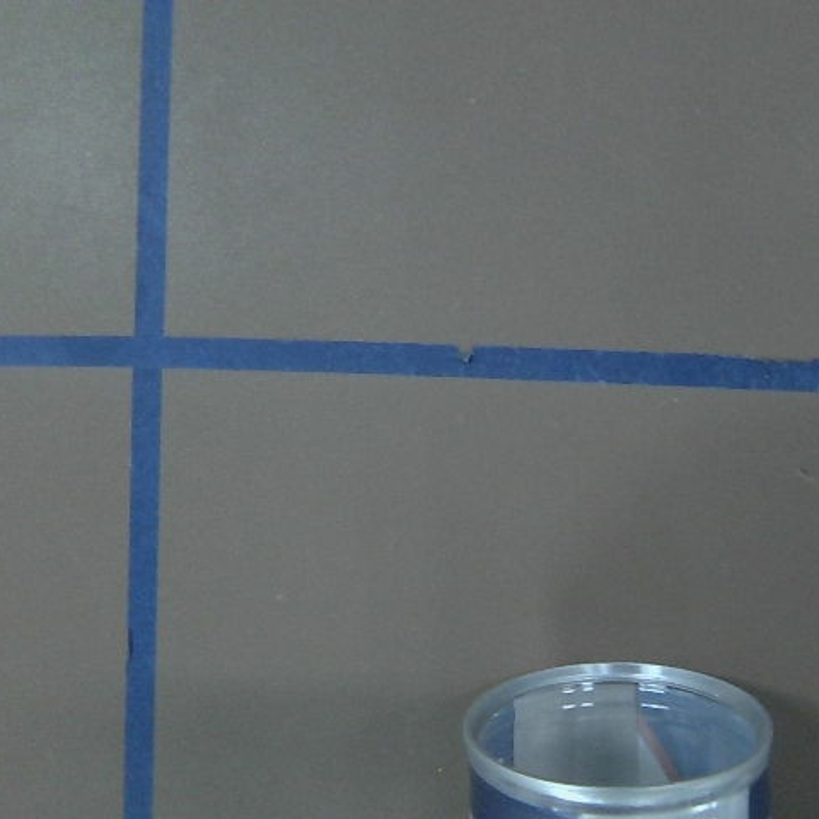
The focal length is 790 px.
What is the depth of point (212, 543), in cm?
25.4
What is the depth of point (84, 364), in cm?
25.8
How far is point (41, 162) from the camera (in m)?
0.259
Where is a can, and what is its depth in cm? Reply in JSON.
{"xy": [589, 741], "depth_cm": 23.0}
